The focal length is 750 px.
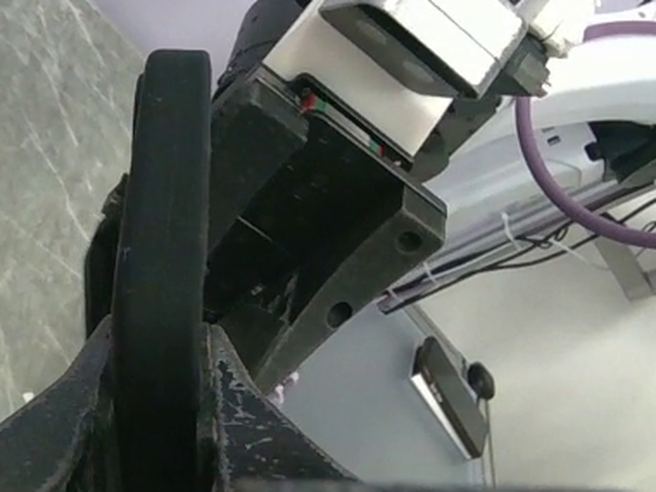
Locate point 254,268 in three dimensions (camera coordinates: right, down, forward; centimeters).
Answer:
(-2.7, 0.8, 26.6)

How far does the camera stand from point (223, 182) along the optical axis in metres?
0.220

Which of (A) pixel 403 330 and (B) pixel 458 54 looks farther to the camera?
(A) pixel 403 330

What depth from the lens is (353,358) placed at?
86.8 centimetres

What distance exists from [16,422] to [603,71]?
401mm

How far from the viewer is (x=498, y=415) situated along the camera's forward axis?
1.276m

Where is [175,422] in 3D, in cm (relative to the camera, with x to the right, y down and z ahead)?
(-2.0, 2.2, 9.3)

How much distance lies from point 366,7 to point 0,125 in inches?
17.44

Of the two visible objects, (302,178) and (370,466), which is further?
(370,466)

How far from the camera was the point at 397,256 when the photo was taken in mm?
243

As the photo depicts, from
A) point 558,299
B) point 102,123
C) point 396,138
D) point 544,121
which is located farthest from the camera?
point 558,299

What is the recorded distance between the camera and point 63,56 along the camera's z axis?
2.157 ft

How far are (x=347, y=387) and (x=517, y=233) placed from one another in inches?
10.89

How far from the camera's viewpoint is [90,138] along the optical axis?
639 mm

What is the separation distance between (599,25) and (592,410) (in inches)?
37.11

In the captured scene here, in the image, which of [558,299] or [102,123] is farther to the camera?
[558,299]

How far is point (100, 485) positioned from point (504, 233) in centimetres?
88.7

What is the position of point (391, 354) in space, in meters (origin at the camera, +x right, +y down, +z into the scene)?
(0.074, 0.136, 0.957)

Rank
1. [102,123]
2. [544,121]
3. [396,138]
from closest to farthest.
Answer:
[396,138] < [544,121] < [102,123]

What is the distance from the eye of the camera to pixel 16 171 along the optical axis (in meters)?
0.544

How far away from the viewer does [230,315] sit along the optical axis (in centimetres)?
27.4

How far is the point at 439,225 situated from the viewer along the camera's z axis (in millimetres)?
243

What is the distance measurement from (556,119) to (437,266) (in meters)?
0.533
